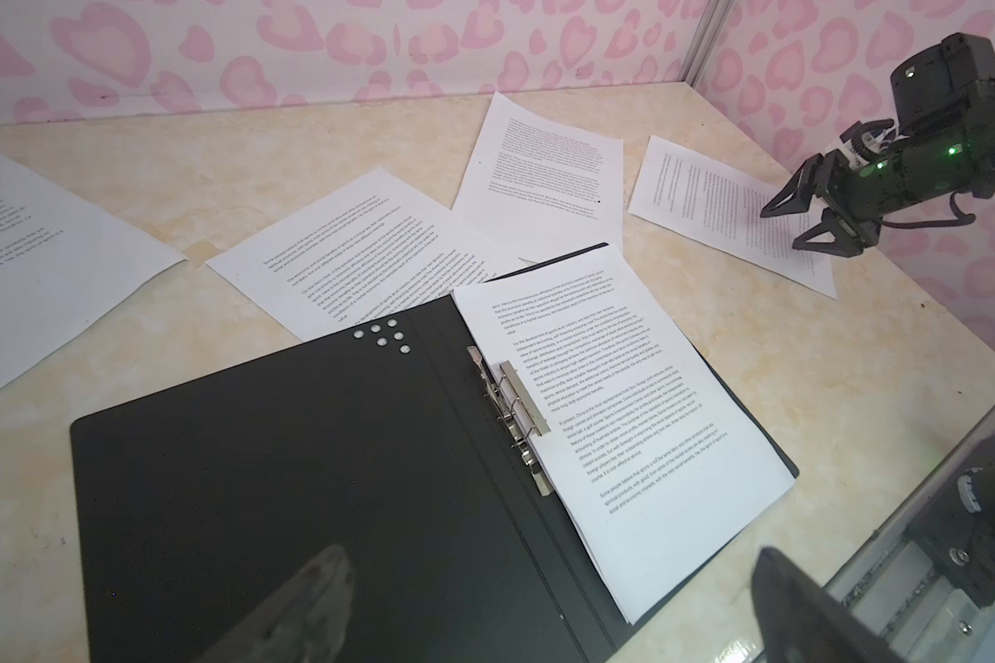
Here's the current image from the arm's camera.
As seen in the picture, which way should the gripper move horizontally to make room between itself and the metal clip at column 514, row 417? right
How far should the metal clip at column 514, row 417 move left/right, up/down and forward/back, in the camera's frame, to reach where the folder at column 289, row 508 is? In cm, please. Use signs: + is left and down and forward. [14.7, 4.4, -6.9]
